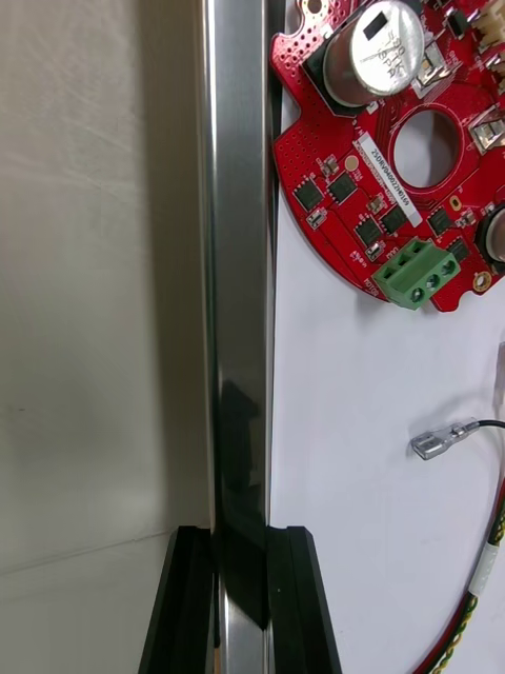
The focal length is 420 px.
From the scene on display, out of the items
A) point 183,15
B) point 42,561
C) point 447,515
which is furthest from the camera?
point 447,515

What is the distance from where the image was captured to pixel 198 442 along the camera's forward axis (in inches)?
4.65

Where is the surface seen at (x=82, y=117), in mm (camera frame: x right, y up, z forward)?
(-35, 47, 88)

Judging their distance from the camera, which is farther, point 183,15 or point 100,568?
point 100,568

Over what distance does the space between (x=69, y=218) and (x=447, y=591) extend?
209 millimetres

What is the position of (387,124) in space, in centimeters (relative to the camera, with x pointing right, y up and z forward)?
(3.8, 5.6, 11.0)

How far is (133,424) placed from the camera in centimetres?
11.0

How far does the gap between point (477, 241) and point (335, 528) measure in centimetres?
10.7

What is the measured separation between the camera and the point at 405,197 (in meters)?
0.12

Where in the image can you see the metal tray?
(237, 262)

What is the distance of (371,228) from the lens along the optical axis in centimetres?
11.7

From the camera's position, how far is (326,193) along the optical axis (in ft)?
0.36

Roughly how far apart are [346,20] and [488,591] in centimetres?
23.3

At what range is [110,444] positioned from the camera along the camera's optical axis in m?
0.11

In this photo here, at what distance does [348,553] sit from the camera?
6.01 inches

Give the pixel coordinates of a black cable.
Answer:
(442, 439)

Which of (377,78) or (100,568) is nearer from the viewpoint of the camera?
(377,78)

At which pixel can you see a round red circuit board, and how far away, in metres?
[400,158], 0.117 metres

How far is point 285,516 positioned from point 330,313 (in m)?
0.07

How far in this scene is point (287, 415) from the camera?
5.01 inches
